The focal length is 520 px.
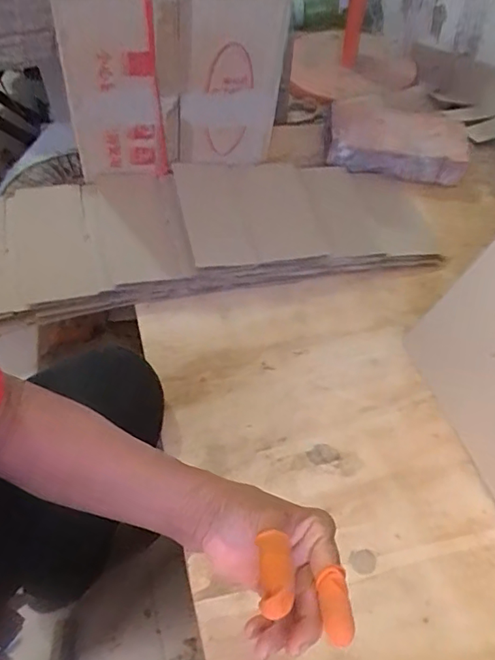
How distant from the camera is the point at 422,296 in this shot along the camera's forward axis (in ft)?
2.501

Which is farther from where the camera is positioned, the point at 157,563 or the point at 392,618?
the point at 157,563

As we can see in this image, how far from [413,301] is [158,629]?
2.050ft

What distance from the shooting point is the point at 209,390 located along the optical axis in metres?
0.637

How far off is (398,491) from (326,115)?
0.822 m

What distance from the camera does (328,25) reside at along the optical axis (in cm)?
132.5

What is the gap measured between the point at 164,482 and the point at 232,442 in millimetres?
214

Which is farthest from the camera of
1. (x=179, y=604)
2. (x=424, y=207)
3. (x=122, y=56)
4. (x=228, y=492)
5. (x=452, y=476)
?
(x=424, y=207)

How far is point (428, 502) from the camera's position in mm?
562

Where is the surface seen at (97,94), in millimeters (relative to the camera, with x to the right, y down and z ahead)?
(-187, -290, 683)

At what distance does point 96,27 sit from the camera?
2.072ft

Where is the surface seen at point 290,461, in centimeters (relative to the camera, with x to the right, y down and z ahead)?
(5.0, 15.2, 58.1)

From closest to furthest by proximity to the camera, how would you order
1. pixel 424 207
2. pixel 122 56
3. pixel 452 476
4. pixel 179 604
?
pixel 452 476 → pixel 122 56 → pixel 179 604 → pixel 424 207

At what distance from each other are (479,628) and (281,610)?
0.317 m

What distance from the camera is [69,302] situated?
0.684 m

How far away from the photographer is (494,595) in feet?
1.658

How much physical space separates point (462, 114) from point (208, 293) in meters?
0.642

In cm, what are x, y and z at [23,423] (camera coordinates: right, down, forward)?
(-17.3, 7.3, 39.7)

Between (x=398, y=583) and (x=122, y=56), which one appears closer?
(x=398, y=583)

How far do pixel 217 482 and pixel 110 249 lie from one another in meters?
0.415

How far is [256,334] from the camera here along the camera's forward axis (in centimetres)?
69.7

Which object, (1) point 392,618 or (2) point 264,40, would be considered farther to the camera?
(2) point 264,40

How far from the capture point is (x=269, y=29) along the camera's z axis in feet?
2.127
